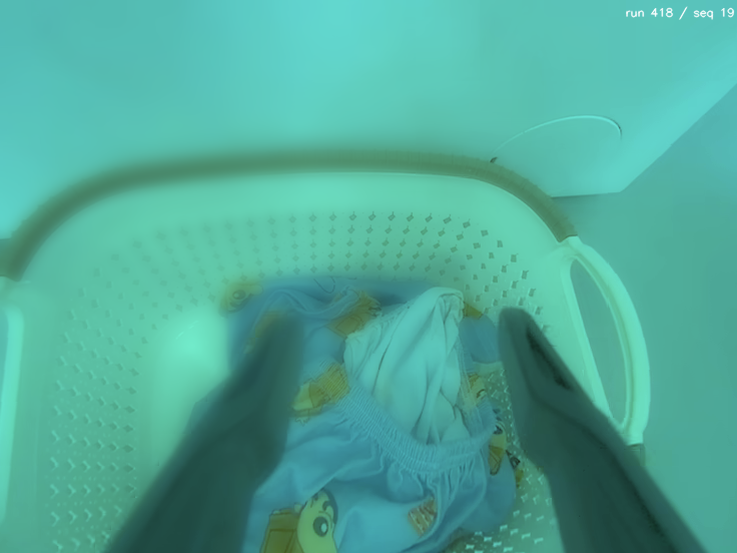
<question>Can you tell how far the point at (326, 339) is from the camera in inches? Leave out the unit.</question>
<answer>11.5</answer>
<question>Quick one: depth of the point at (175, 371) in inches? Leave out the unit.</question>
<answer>13.1</answer>
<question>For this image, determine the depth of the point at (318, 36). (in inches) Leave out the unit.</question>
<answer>8.2</answer>
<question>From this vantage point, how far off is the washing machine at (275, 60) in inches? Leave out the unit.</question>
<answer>8.6</answer>
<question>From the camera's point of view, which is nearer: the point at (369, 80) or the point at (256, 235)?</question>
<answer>point at (369, 80)</answer>
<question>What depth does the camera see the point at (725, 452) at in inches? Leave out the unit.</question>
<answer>14.3</answer>
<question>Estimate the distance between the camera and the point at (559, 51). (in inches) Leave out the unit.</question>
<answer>9.2</answer>
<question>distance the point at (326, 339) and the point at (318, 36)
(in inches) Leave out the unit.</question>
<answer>6.4</answer>
